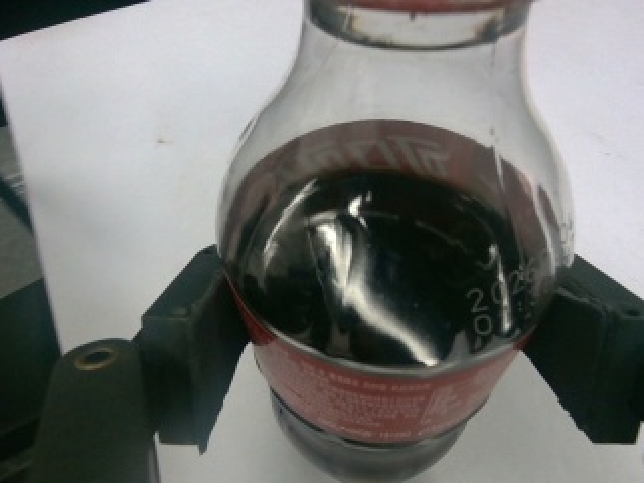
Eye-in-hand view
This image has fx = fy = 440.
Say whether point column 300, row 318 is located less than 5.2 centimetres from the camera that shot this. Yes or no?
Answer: no
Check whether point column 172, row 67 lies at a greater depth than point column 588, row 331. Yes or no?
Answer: yes
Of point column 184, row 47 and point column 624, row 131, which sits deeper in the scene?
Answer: point column 184, row 47
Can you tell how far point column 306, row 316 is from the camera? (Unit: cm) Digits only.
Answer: 7.0
